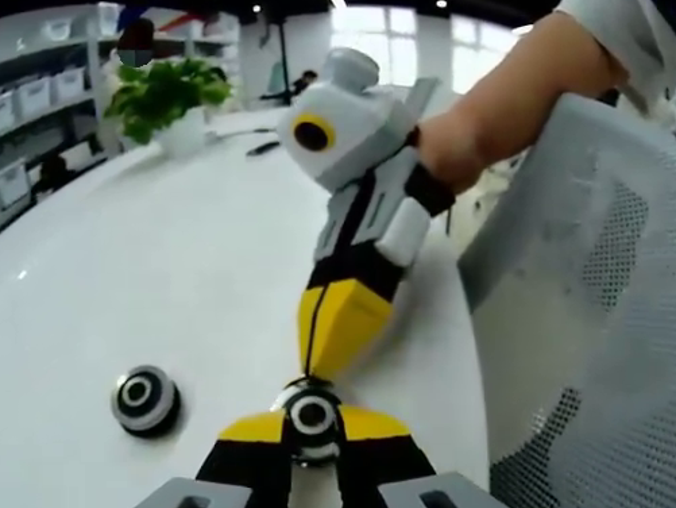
The depth of the spot at pixel [474, 254] is 10 inches.
The z-distance from the camera to the metal wheel at [311, 414] is 5 inches.
Comparing the spot at pixel [212, 173] with the spot at pixel [316, 53], the nearer to the camera is the spot at pixel [212, 173].
The depth of the spot at pixel [300, 492] is 4 inches.
Comparing how far the spot at pixel [448, 334] and the spot at pixel [315, 437] are from the camera, the farther is the spot at pixel [448, 334].
As the crow flies, the spot at pixel [316, 53] to the metal wheel at [311, 414] is 186 inches.
From where the picture was taken, the spot at pixel [509, 327] is about 8 inches away.
The real-world distance between the spot at pixel [300, 492] and the spot at pixel [474, 254] is approximately 9 inches.
